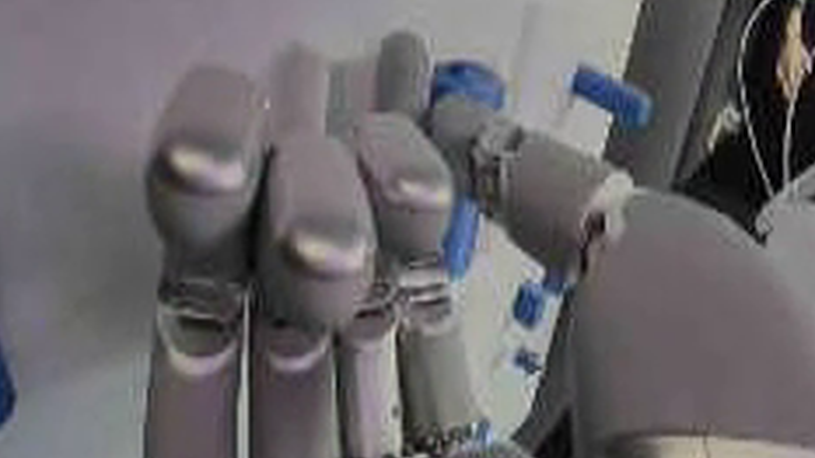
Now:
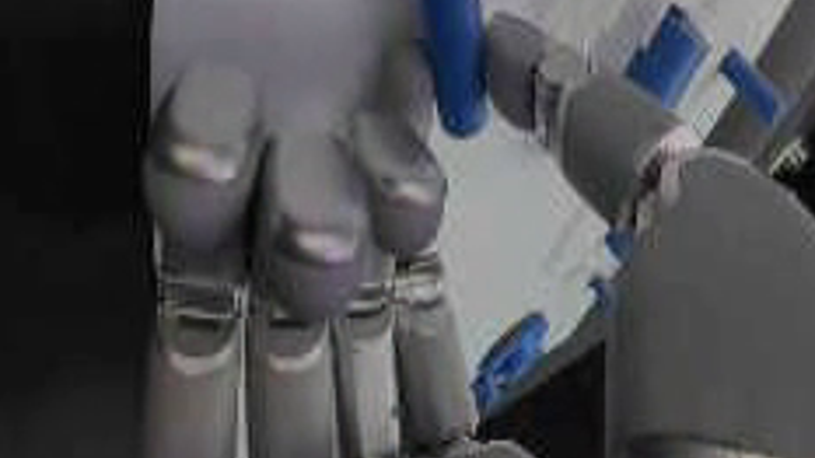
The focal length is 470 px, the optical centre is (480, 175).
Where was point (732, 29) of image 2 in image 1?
[579, 51]
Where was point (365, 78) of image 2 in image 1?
[109, 307]
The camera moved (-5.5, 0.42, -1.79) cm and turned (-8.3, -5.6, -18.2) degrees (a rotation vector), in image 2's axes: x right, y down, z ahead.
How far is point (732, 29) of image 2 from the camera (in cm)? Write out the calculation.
Same point in image 1: (579, 51)
Lens distortion: too large to triangulate
Depth by eye ≈ 26.1 cm
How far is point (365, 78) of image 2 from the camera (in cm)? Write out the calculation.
Same point in image 1: (109, 307)
Lens distortion: too large to triangulate
Depth by eye ≈ 12.3 cm
